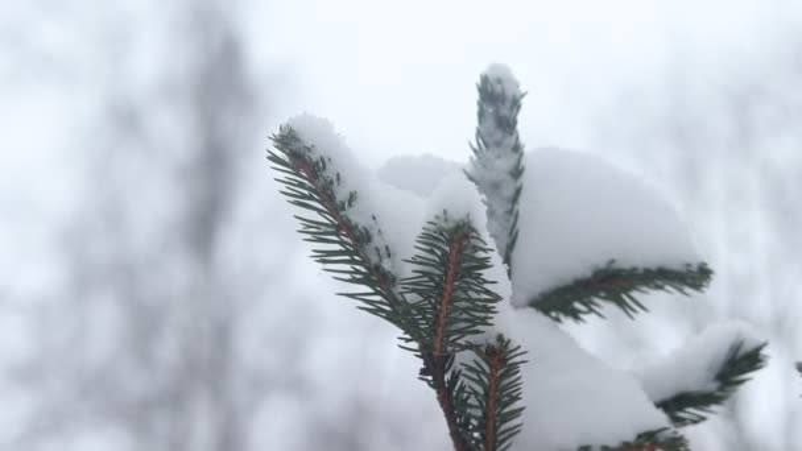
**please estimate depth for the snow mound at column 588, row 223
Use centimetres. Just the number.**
38.2

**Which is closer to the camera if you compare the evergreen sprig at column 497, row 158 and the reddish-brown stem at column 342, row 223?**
reddish-brown stem

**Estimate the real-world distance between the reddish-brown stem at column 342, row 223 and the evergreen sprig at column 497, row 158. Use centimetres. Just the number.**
9.2

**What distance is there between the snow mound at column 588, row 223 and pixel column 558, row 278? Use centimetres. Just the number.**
2.4

